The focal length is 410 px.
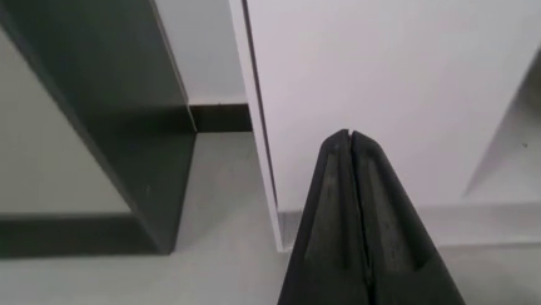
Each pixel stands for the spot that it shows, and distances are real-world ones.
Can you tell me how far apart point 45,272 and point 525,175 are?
77.6 cm

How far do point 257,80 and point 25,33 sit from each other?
200 mm

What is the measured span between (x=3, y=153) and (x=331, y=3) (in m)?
0.408

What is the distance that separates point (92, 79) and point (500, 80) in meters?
0.434

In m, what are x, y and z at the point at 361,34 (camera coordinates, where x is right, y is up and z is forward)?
(0.079, 0.102, 0.349)

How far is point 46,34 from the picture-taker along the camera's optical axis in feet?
1.323

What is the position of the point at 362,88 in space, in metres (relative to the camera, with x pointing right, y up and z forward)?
(0.091, 0.063, 0.397)

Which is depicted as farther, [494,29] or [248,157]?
[248,157]

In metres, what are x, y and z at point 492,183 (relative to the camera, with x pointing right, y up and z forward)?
(0.325, -0.046, 0.563)

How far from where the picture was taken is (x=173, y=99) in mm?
739

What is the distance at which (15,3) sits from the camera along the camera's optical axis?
365mm

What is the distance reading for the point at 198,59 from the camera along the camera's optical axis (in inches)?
29.17

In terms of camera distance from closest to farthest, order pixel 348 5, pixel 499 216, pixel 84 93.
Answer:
1. pixel 348 5
2. pixel 84 93
3. pixel 499 216

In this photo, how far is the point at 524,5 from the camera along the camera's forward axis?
319mm

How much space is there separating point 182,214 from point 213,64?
274mm

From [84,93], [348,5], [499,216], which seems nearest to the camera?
[348,5]

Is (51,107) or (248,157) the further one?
(248,157)

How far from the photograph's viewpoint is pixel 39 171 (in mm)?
522

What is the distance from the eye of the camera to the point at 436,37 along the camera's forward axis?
1.137ft

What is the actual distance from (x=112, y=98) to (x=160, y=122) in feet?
0.535

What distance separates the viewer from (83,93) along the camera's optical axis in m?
0.461

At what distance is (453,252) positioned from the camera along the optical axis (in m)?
0.659
